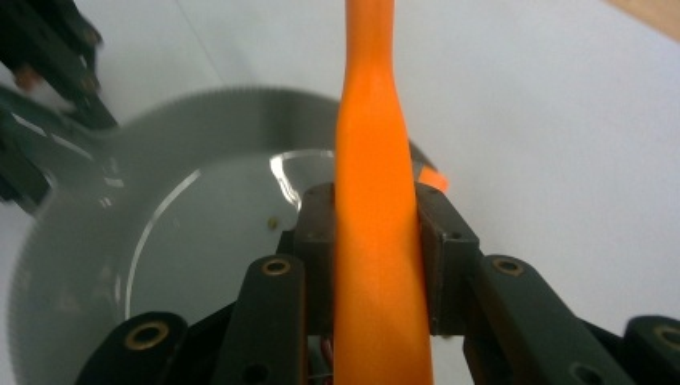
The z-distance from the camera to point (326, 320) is 7.9 centimeters.
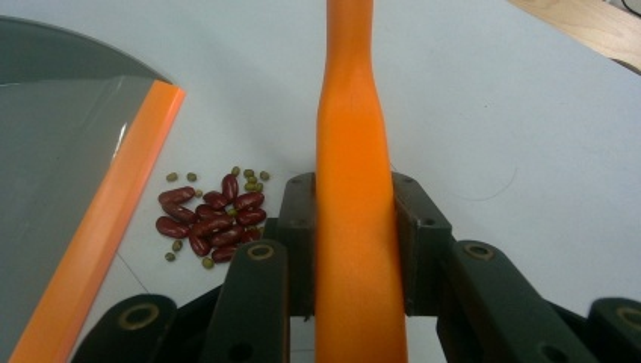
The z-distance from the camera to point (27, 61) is 18.6 centimeters.
